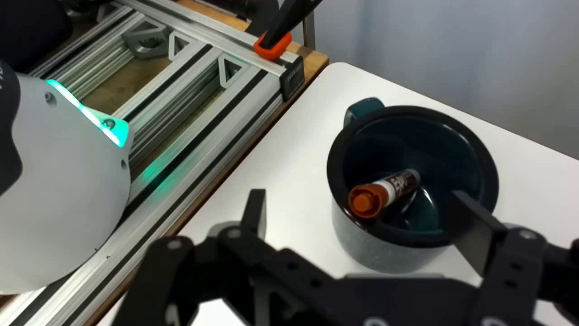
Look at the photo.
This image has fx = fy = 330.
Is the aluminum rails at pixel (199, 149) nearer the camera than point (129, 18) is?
yes
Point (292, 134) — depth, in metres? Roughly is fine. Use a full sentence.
The camera sees point (292, 134) at a depth of 0.34 metres.
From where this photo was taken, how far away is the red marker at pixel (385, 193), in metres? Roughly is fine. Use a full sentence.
Measured from the camera, the red marker at pixel (385, 193) is 0.20 metres away.
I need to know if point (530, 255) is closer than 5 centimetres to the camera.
no
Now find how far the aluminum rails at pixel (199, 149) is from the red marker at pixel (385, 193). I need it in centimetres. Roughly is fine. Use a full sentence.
The Euclidean distance from the red marker at pixel (385, 193) to the aluminum rails at pixel (199, 149) measures 17 centimetres.
